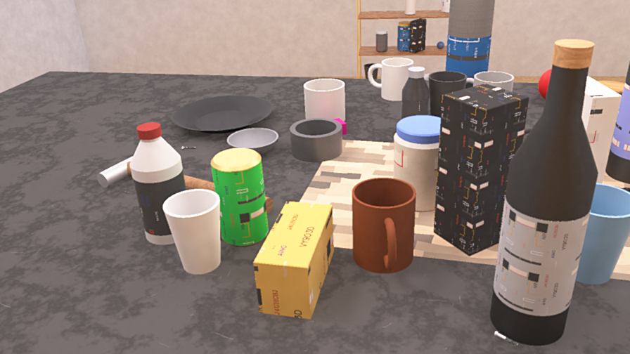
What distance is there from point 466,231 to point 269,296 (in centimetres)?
26.4

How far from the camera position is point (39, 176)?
96.4 cm

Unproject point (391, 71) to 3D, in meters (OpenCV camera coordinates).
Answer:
(0.172, -0.236, 1.202)

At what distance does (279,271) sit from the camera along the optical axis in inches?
22.88

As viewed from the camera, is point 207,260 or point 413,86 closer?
point 207,260

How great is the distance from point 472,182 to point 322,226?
18.9 centimetres

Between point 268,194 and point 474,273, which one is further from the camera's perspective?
point 268,194

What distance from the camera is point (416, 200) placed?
2.561ft

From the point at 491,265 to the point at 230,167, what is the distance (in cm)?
34.9

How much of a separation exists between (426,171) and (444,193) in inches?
2.55

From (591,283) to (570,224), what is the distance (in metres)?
0.19

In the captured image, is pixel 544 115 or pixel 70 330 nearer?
pixel 544 115

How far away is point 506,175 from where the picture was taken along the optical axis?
66.7 centimetres

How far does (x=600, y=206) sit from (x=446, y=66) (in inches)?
22.45

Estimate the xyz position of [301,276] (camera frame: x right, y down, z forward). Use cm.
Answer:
(-1.4, 10.7, 57.7)

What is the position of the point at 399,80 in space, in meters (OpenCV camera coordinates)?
(0.188, -0.217, 1.208)

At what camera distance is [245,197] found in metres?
0.70

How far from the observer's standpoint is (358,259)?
0.68 m

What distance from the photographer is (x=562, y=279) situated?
0.52 meters

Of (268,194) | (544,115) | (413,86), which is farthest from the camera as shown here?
(413,86)

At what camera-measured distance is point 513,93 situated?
0.64 metres

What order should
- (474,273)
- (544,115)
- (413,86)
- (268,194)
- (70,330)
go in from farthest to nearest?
(413,86), (268,194), (474,273), (70,330), (544,115)

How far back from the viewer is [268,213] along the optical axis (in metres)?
0.81
